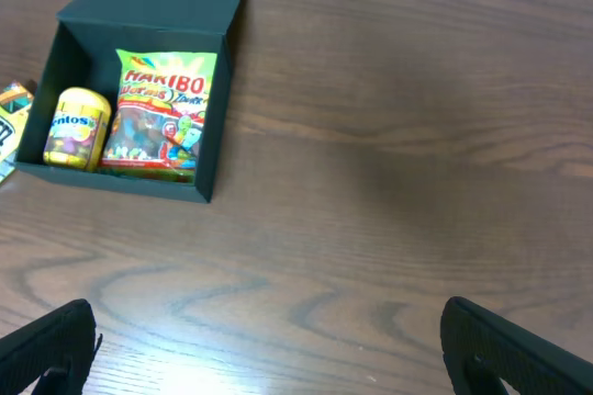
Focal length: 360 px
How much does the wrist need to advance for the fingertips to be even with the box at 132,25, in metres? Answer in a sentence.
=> In the pointing direction, the distance still to close between the jaws and the box at 132,25 is 0.373 m.
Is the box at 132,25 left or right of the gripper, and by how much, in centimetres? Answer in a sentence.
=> Lining my fingers up with the box at 132,25 takes a sideways move of 15.0 cm to the left.
